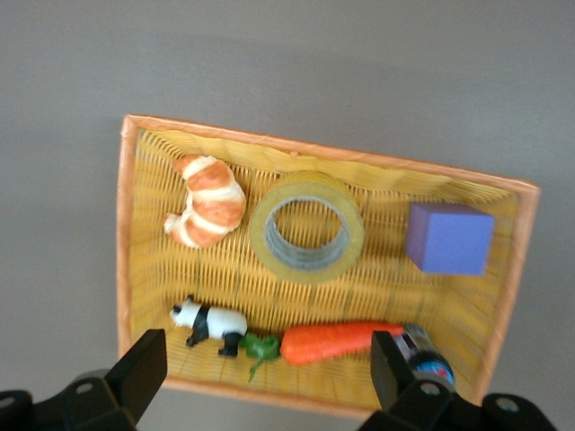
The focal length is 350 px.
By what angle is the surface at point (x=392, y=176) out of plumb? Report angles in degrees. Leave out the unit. 26
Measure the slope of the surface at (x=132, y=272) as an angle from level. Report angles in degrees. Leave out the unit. 68
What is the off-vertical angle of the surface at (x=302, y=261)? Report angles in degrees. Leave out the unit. 12
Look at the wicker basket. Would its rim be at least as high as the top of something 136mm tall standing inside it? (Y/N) N
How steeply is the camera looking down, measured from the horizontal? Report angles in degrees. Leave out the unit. 78
